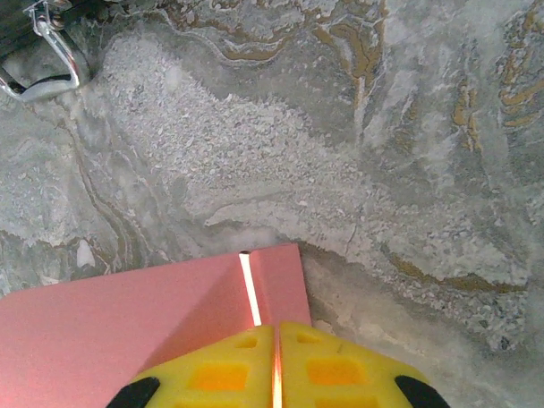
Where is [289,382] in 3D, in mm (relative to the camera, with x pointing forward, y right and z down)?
(62, 3, 32)

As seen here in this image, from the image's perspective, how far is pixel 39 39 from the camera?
24.7 centimetres

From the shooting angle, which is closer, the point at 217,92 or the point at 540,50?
the point at 540,50

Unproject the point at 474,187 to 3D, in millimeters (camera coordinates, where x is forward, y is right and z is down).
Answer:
(100, 59, -5)

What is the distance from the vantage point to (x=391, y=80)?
0.113m

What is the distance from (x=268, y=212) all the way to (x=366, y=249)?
42 millimetres

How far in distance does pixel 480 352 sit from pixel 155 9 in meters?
0.203

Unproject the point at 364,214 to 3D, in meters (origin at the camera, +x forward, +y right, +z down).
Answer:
(0.118, 0.031, 0.004)

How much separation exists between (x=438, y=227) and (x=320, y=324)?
0.179 ft

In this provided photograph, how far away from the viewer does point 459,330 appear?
10.2cm

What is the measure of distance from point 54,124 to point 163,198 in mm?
127

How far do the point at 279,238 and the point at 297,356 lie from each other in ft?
0.225

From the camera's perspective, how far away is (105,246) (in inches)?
8.15

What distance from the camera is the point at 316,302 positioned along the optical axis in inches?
5.07

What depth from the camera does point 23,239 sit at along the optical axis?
0.272 m

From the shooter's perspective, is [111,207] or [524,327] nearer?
[524,327]

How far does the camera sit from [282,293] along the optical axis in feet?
0.383

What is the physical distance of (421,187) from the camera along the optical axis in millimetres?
108

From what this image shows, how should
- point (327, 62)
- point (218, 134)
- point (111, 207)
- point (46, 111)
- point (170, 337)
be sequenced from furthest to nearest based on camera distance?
point (46, 111) > point (111, 207) > point (218, 134) > point (327, 62) > point (170, 337)

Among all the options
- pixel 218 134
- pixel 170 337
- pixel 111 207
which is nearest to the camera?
pixel 170 337

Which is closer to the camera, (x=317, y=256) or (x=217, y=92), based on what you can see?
(x=317, y=256)

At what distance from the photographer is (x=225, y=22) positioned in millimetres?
152

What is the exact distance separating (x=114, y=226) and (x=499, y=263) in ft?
0.616
